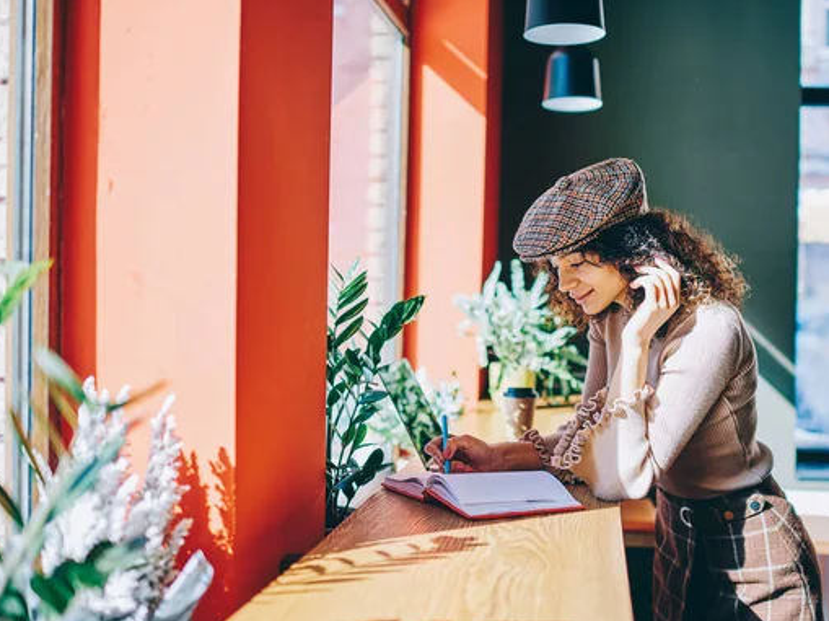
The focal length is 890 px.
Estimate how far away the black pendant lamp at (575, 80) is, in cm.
366.6
